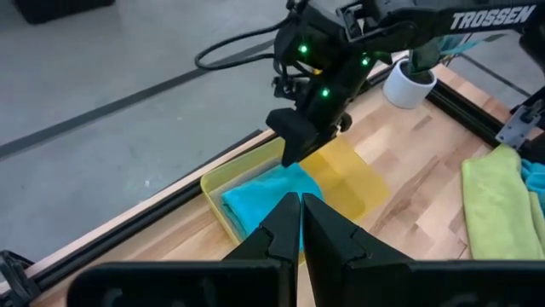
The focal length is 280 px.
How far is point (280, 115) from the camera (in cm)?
35.3
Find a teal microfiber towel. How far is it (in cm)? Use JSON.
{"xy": [250, 200], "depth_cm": 42.8}
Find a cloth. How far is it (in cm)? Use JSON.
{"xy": [504, 214], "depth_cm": 52.0}
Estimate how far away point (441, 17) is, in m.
0.31
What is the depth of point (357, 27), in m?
0.33
